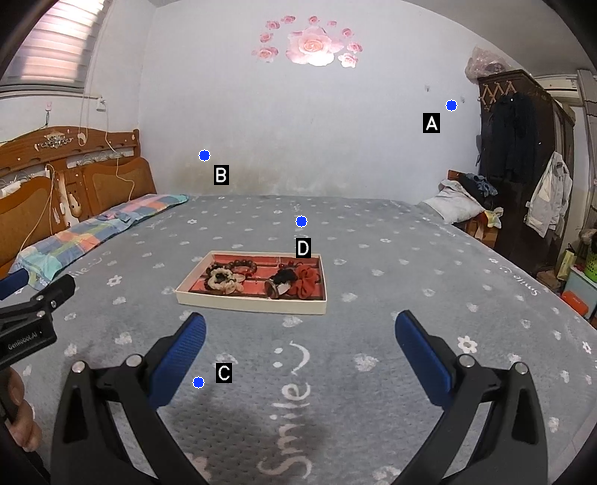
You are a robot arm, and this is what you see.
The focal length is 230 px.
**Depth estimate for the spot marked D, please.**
About 110.2 cm.

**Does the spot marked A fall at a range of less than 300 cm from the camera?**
Yep.

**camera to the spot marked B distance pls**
About 161.3 cm.

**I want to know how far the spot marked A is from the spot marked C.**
About 239.5 cm.

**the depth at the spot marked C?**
About 27.2 cm.

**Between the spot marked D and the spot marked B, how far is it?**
About 109.1 cm.

